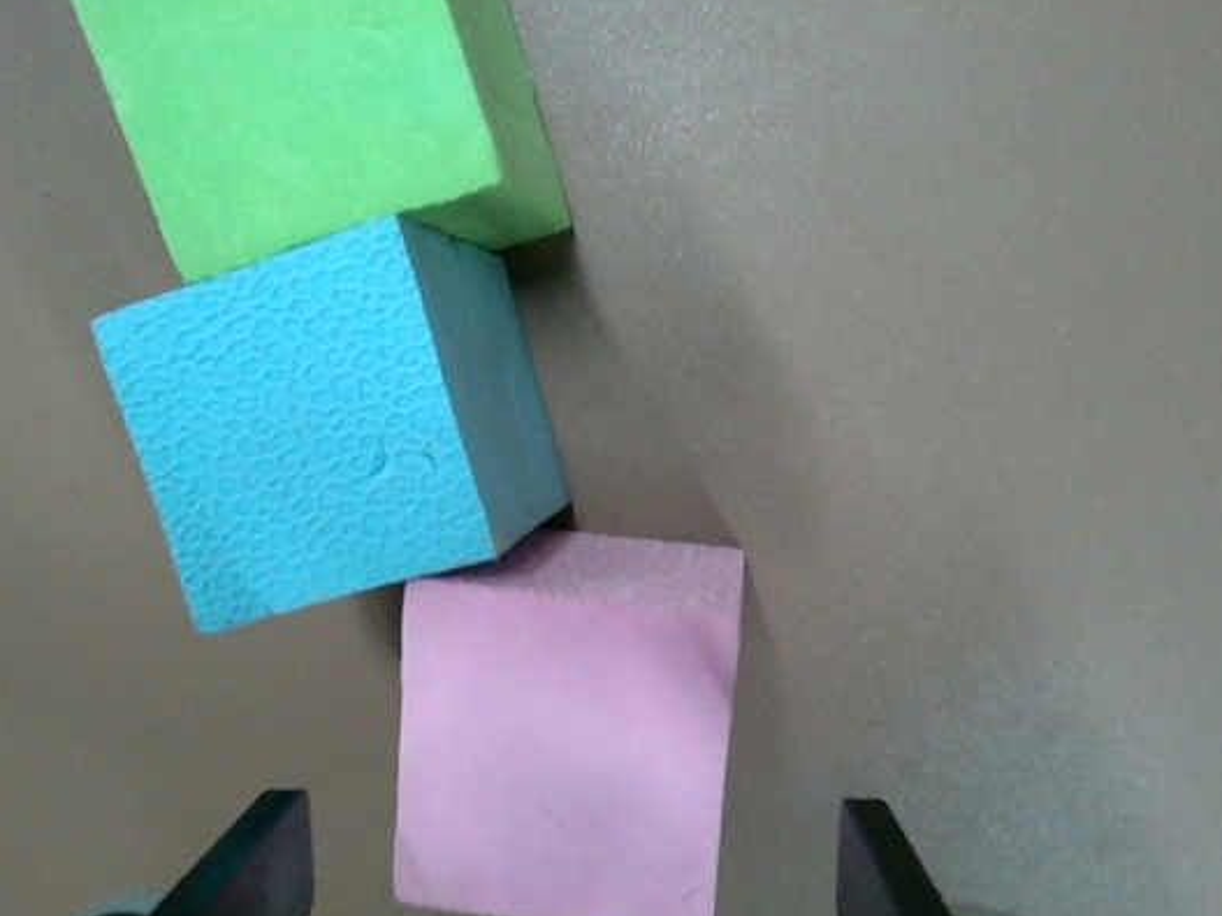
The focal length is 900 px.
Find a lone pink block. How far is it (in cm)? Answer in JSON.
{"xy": [569, 738], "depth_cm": 15.7}
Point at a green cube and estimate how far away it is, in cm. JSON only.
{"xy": [291, 86], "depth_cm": 14.5}
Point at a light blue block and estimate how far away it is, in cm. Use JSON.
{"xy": [325, 427], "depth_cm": 15.2}
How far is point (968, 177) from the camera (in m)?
0.190
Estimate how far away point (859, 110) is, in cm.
19.0
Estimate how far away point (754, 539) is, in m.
0.208
